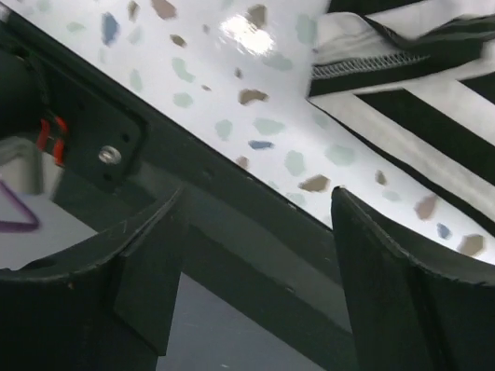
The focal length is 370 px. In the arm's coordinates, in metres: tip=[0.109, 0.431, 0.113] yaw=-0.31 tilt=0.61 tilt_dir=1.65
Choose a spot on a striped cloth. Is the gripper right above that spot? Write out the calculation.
Striped cloth: at (434, 65)
Going straight down, the gripper lands at: (301, 133)
Error right in the image ~ 0.075 m
Error up in the image ~ 0.046 m
Image right, in the arm's axes = (cos(yaw), sin(yaw)) = (cos(-0.31), sin(-0.31)) = (0.952, -0.305)
Image up, in the arm's axes = (-sin(yaw), cos(yaw)) = (0.305, 0.952)
Move = error right * image right + error up * image up = 0.075 * (0.952, -0.305) + 0.046 * (0.305, 0.952) = (0.085, 0.021) m
Goal = tip + move = (0.109, 0.431) + (0.085, 0.021) = (0.194, 0.452) m
Length of the move = sqrt(0.085**2 + 0.021**2) = 0.088 m
Lined up (within 0.02 m)? 0.088 >= 0.02, so no
